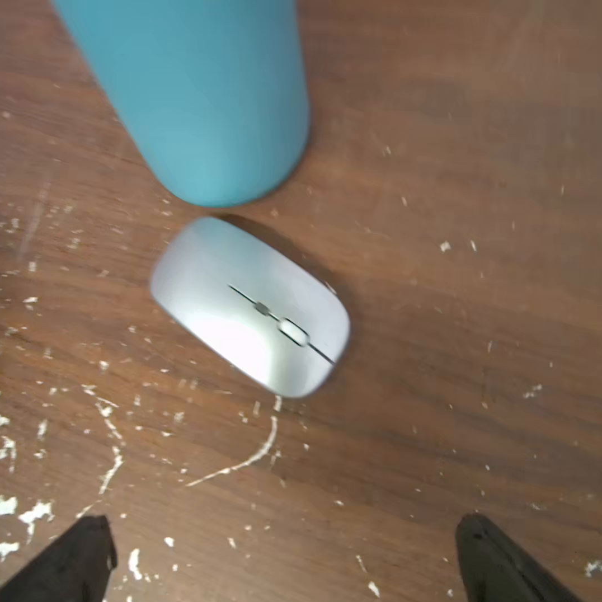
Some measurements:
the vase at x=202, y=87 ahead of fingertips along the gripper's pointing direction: 11 cm
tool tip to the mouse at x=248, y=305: 11 cm
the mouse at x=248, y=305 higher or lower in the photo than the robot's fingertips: higher
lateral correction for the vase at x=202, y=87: left
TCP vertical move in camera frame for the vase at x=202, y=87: up
